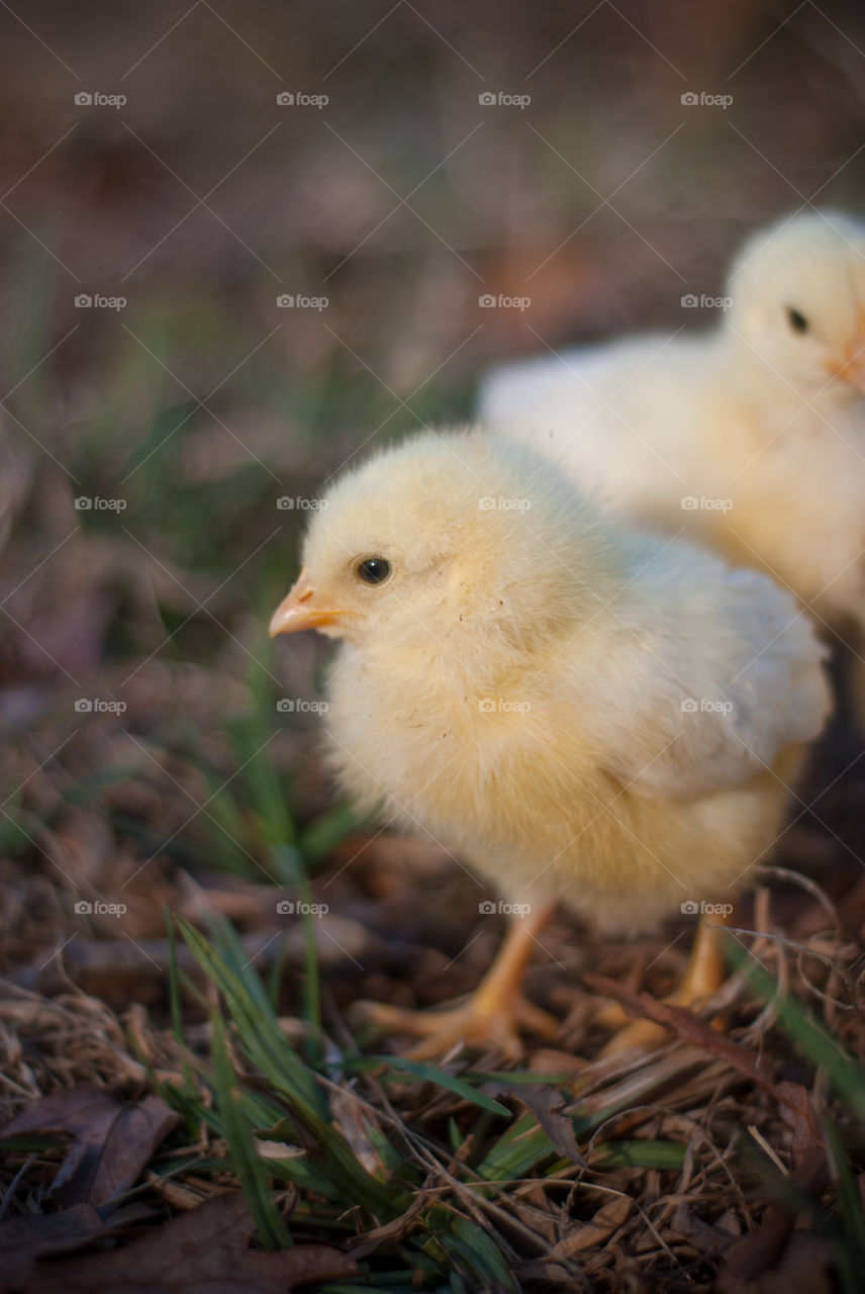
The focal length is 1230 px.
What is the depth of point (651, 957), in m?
0.22
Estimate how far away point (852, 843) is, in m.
0.24
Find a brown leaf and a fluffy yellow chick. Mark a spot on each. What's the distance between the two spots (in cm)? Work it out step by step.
Brown leaf: pixel (684, 1026), depth ≈ 18.5 cm
Fluffy yellow chick: pixel (550, 696), depth ≈ 17.8 cm
Gap in the image plane ≈ 5.4 cm
Depth gap = 18.5 − 17.8 = 0.7 cm
Distance = √(gap in the image plane² + depth gap²) = √(5.4² + 0.7²) = 5.4 cm
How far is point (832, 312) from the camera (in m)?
0.22
